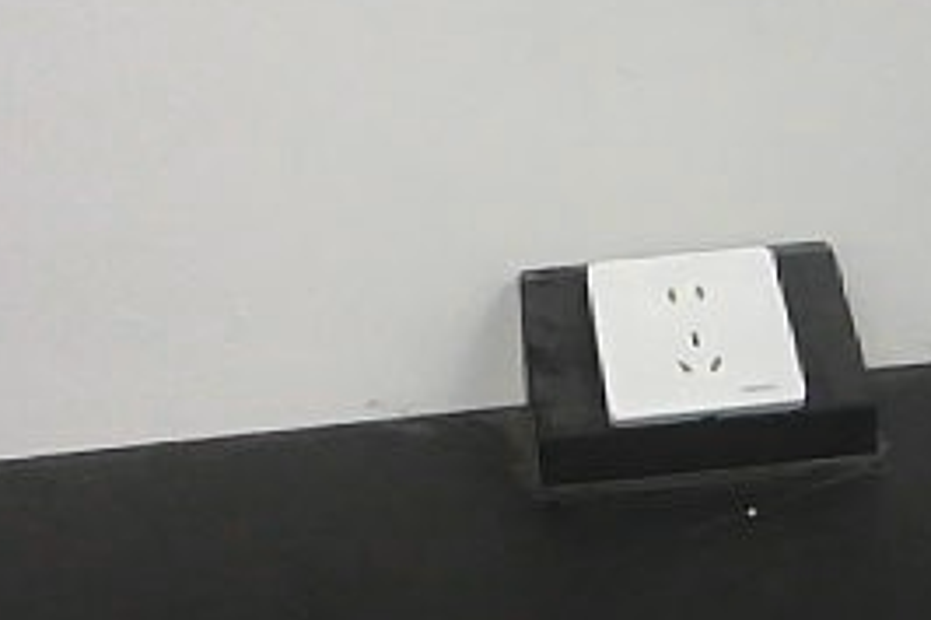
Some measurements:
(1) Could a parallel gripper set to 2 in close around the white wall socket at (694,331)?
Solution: No
